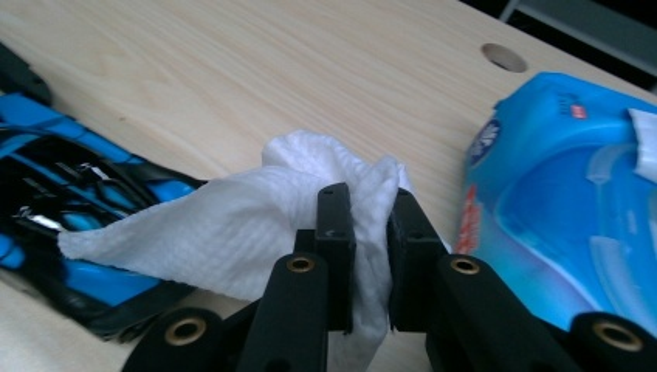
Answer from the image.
Quick check: how far is pixel (216, 251) from pixel (355, 81)?
(A) 41.6 centimeters
(B) 86.7 centimeters
(C) 19.9 centimeters
Answer: (C) 19.9 centimeters
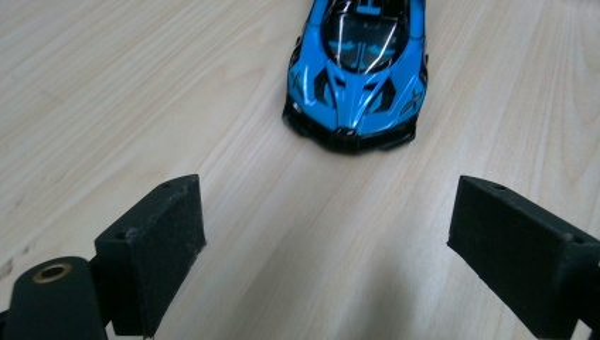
Quick check: how far is pixel (157, 216) from pixel (354, 47)?
(A) 8.6 centimeters
(B) 12.6 centimeters
Answer: (B) 12.6 centimeters
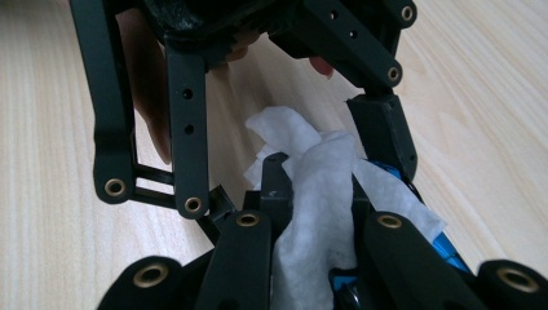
Quick check: how far is pixel (158, 60) from pixel (186, 171)?
(A) 3.7 centimeters
(B) 2.1 centimeters
Answer: (A) 3.7 centimeters
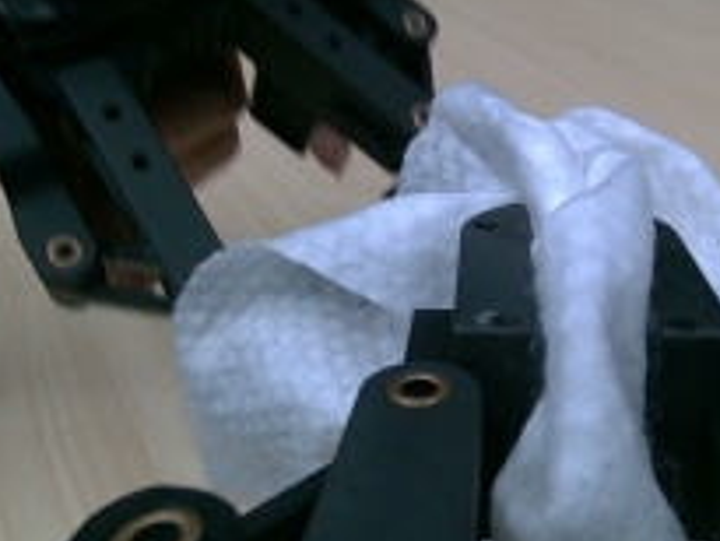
Quick check: how far is pixel (374, 121) from pixel (166, 472)?
(A) 16.1 centimeters
(B) 24.6 centimeters
(C) 6.9 centimeters
(D) 10.6 centimeters
Answer: (A) 16.1 centimeters
